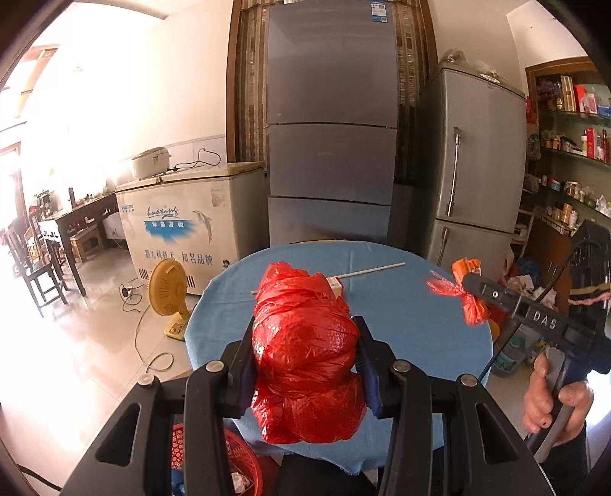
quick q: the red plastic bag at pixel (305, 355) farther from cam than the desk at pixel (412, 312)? no
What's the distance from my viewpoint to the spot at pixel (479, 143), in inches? 29.2
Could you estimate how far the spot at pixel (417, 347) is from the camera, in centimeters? 48.0
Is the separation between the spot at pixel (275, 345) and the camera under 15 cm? yes
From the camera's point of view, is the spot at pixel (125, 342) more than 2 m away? no
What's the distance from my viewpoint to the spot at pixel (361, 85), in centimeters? 73.8
